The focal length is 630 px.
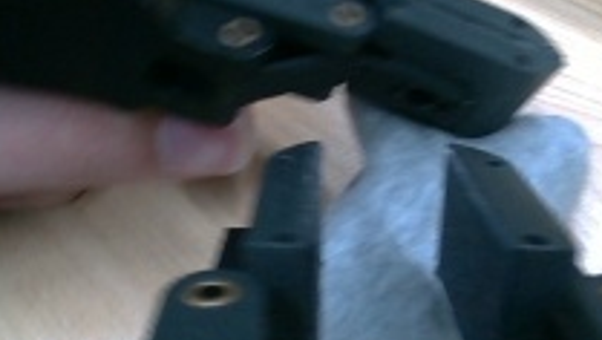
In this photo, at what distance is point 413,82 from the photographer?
120 millimetres

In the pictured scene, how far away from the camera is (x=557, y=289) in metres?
0.071

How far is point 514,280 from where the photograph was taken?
0.071 meters

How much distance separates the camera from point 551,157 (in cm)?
12.5

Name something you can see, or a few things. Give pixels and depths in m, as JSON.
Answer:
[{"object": "grey cloth", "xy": [398, 306], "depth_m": 0.093}]

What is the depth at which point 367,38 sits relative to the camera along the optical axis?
0.372 ft

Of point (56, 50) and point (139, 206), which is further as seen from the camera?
point (139, 206)

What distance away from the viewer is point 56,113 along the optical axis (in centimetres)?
11.4

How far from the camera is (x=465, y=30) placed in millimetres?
119

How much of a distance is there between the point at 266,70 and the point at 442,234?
4.0cm

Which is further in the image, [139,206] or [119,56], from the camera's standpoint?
[139,206]

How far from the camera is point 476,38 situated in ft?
0.389

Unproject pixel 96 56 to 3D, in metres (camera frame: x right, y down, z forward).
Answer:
(-0.033, -0.018, 0.102)

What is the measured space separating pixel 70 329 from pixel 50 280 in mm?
17

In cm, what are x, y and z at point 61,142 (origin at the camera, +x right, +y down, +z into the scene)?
(-4.3, -0.5, 11.6)

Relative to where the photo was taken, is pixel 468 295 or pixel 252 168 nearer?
pixel 468 295

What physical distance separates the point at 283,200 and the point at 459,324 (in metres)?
0.030

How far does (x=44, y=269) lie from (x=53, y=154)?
0.211 ft
